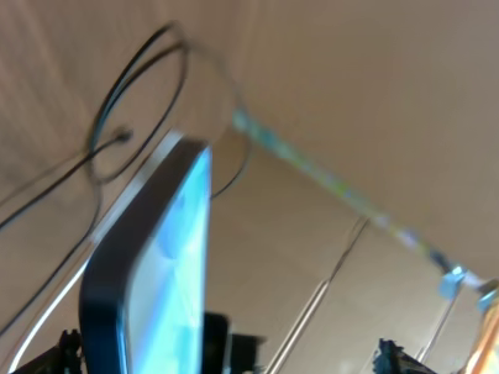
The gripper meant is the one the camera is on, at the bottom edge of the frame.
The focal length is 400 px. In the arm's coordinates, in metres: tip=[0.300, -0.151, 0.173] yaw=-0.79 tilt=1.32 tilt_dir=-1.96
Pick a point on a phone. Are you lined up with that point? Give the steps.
Phone: at (142, 284)
Spot straight below the gripper: (168, 324)
Error right in the picture ≈ 0.010 m (measured parallel to the ground, though from here the point appears left of the landing spot)
Error up in the picture ≈ 0.024 m
Picture right, in the arm's axes = (cos(yaw), sin(yaw)) = (cos(-0.79), sin(-0.79)) = (0.704, -0.710)
Picture up, in the arm's axes = (-sin(yaw), cos(yaw)) = (0.710, 0.704)
Move = error right × picture right + error up × picture up = 0.010 × (0.704, -0.710) + 0.024 × (0.710, 0.704) = (0.024, 0.010) m
Goal = tip + move = (0.300, -0.151) + (0.024, 0.010) = (0.324, -0.141) m
Distance to move = √(0.024² + 0.010²) = 0.026 m
Lined up (within 0.02 m)? 0.026 ≥ 0.02, so no
